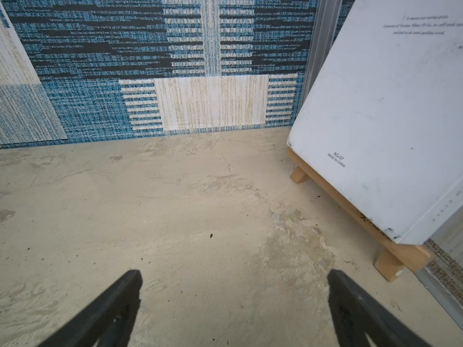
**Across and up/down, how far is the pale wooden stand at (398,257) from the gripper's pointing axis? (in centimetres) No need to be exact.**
right: 15 centimetres / down: 6 centimetres

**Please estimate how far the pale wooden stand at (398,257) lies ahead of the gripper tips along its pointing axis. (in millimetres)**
approximately 65 millimetres

